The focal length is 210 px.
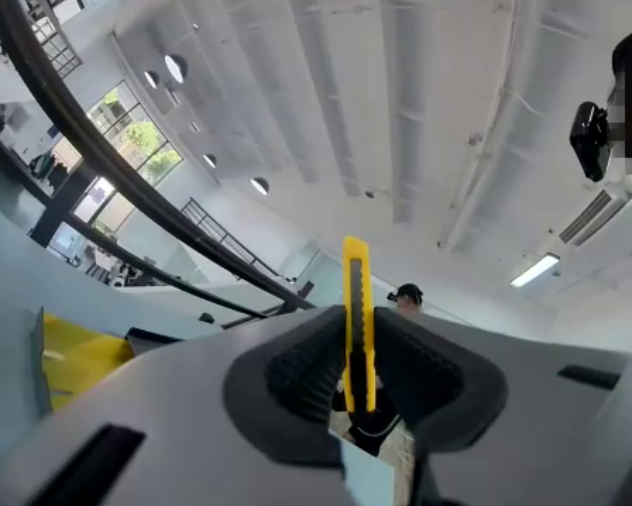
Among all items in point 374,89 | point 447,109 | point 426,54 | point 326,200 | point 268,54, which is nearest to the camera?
point 426,54

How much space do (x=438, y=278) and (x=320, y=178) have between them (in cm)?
402.6

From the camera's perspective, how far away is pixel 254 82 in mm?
3505

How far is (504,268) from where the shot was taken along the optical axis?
336.9 centimetres

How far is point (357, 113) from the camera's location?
2.99 metres

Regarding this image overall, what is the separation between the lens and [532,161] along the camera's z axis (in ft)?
4.90

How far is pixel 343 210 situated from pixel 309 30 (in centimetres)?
416.1

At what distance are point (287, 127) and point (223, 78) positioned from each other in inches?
78.17

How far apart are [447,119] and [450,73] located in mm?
592

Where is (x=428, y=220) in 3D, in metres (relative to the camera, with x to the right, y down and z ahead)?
(2.367, -0.632, 4.078)

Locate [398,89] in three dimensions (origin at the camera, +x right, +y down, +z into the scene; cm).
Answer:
(99.7, -207.6, 206.1)

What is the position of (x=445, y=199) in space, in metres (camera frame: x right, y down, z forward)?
(2.247, -0.882, 3.198)

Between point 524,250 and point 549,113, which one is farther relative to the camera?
point 524,250

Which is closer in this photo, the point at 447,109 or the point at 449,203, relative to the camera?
the point at 447,109

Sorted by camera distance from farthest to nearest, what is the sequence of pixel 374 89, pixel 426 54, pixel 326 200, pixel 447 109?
pixel 326 200
pixel 374 89
pixel 447 109
pixel 426 54

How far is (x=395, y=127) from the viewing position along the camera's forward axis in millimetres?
2568

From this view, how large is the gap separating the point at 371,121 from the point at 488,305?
4.38m

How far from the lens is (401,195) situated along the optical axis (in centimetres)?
391.5

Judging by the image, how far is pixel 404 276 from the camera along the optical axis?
14.895ft

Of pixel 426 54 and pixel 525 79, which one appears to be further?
pixel 426 54

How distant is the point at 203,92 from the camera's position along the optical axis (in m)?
4.69

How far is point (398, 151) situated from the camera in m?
2.96

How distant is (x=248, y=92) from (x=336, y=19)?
9.329ft
